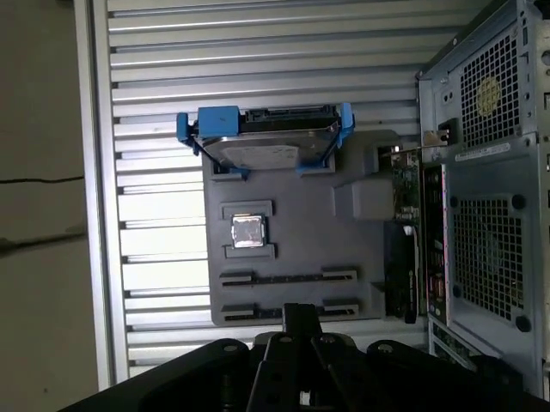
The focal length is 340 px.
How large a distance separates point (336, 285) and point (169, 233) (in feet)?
0.636

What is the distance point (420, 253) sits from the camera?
0.298 m

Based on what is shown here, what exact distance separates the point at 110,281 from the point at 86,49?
263mm

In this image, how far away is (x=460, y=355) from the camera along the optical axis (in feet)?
1.007

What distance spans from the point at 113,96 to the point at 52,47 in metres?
1.080

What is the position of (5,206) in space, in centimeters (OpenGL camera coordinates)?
(-94.6, 1.3, -117.6)

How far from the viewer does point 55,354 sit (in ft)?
3.921

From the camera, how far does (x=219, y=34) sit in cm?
37.8

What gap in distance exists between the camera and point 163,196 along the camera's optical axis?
14.99 inches

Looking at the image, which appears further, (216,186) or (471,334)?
(216,186)

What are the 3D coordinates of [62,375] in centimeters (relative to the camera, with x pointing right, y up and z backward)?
(-76.4, -59.3, -120.2)

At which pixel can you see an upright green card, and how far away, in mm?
(406, 193), 311 mm

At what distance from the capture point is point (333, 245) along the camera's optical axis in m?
0.372

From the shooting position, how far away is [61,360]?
1.196 m

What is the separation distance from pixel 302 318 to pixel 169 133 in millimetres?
301

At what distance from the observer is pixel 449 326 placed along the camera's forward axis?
12.73 inches

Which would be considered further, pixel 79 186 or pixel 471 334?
pixel 79 186

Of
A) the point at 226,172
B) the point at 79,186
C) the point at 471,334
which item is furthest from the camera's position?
the point at 79,186
